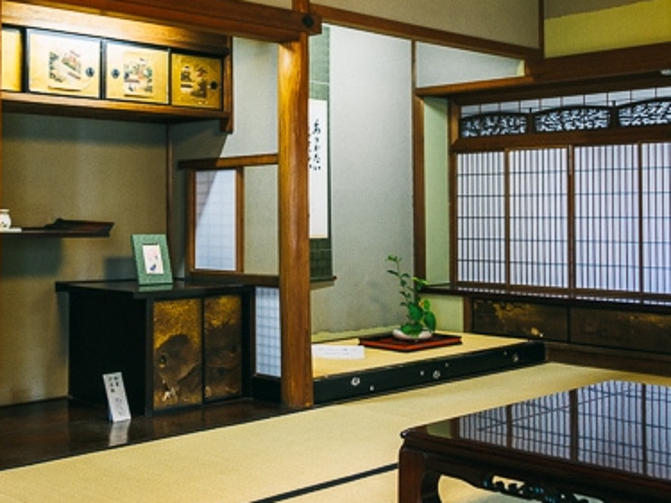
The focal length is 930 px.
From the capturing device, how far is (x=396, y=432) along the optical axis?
4433mm

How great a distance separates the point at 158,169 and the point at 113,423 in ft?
5.87

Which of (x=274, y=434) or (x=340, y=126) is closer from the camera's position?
(x=274, y=434)

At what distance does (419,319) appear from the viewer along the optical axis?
657 cm

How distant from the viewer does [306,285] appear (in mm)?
4903

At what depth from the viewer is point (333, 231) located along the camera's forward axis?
6.79m

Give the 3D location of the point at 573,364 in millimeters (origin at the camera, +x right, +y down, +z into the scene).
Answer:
(1621, 763, 6675)

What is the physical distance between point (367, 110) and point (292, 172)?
7.75ft

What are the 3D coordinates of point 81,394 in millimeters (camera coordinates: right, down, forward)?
(-1395, 783, 5056)

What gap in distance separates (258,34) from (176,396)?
6.24 ft

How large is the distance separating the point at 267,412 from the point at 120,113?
187 cm

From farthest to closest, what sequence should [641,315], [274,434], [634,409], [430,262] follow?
1. [430,262]
2. [641,315]
3. [274,434]
4. [634,409]

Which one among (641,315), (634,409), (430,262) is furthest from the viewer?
(430,262)

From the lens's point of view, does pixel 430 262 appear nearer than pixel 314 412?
No

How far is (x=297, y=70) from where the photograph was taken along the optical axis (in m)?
4.85

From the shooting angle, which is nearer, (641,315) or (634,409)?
(634,409)

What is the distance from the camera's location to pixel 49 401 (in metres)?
5.02

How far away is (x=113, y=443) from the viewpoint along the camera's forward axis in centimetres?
407

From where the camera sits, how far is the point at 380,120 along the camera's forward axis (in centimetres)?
719

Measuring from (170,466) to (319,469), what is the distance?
1.93 feet

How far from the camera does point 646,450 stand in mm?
2651

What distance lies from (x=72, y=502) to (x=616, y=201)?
472cm

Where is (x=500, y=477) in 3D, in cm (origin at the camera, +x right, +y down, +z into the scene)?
(44, 61, 264)
